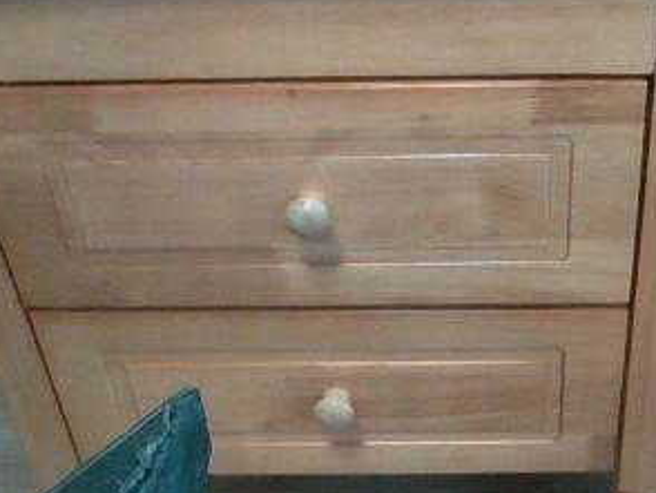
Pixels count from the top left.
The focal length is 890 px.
What distance separates the drawer at (440, 204) from the camera? I need it in mm. Return JSON.
Answer:
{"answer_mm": 497}
Of the spot at pixel (621, 39) and the spot at pixel (273, 304), which lies nearer to the camera? Return JSON.
Answer:
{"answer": "spot at pixel (621, 39)"}
Which of the spot at pixel (576, 123) and the spot at pixel (456, 453) is the camera farther from? Return JSON.
Answer:
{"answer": "spot at pixel (456, 453)"}
depth from camera for the spot at pixel (543, 226)
I need it in mm. Return JSON.
Answer:
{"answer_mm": 495}
Can you tell if the spot at pixel (570, 304) is more than 900 mm away from the camera? Return JSON.
Answer:
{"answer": false}
Estimate the distance from the camera to the spot at pixel (447, 92). I need it in mm. Return JSON.
Answer:
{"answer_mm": 458}
